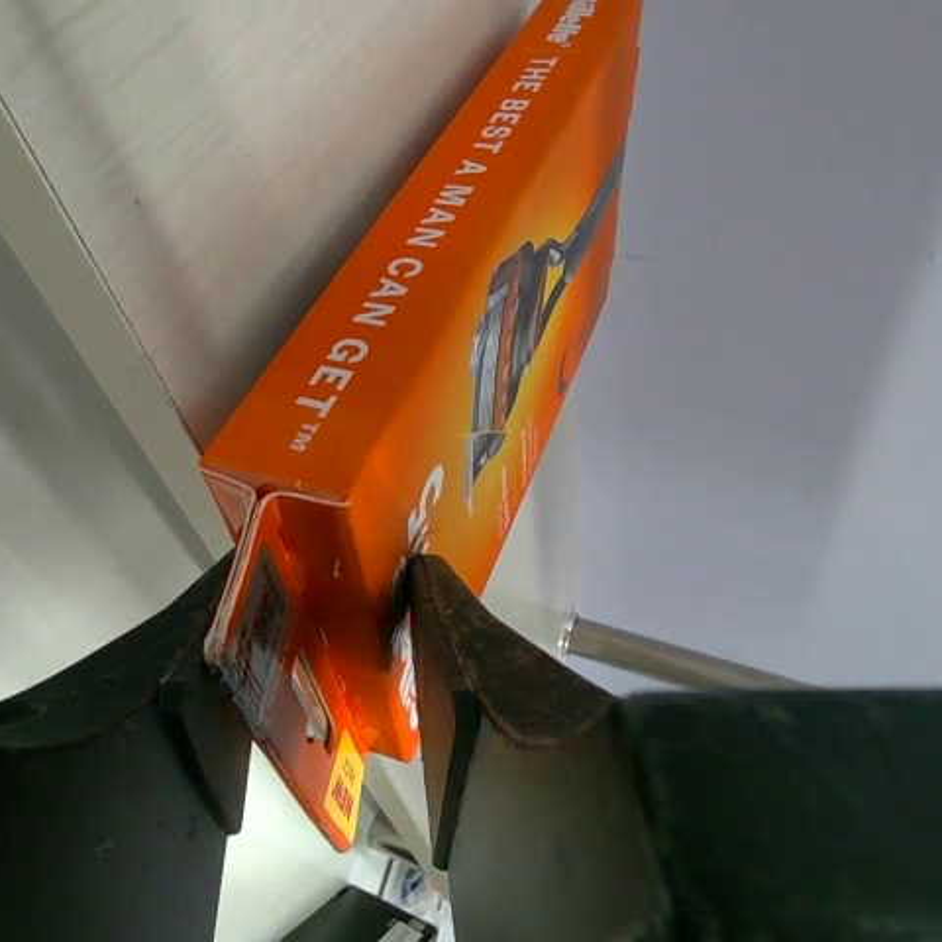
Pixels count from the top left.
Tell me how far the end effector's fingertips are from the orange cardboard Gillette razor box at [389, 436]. 0.04 metres away.
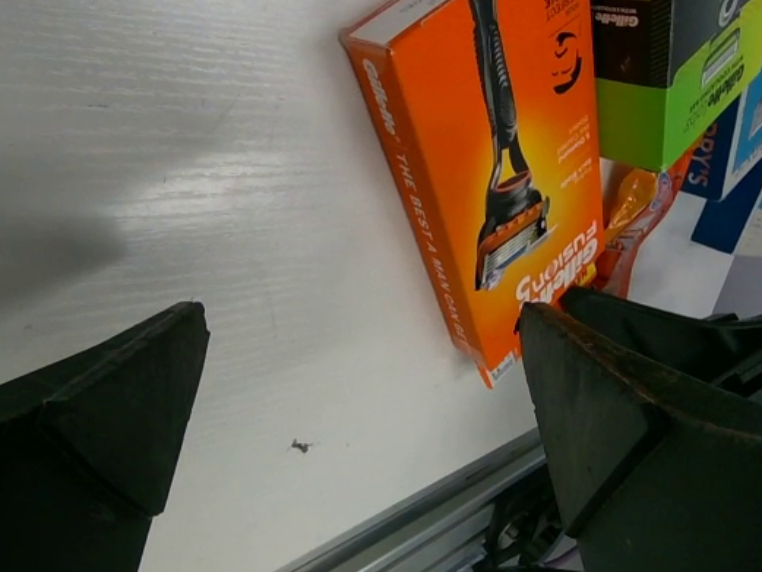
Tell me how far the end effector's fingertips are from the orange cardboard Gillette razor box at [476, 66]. 0.10 metres away.
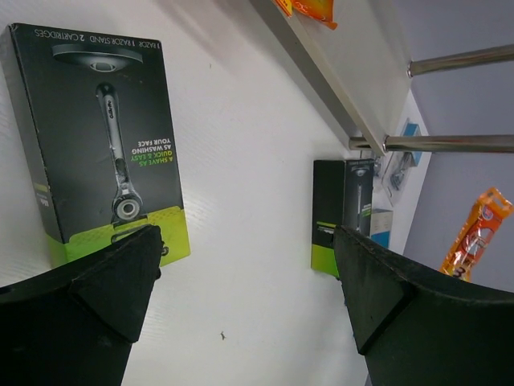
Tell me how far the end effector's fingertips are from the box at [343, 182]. 0.34 metres away.
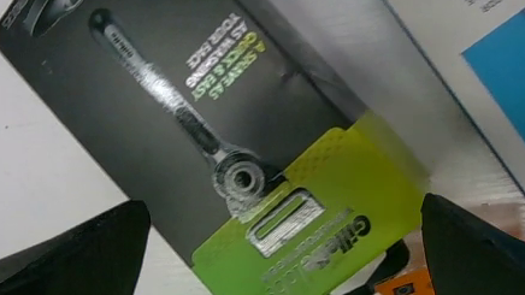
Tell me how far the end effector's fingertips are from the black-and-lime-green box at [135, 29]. 0.10 metres away.
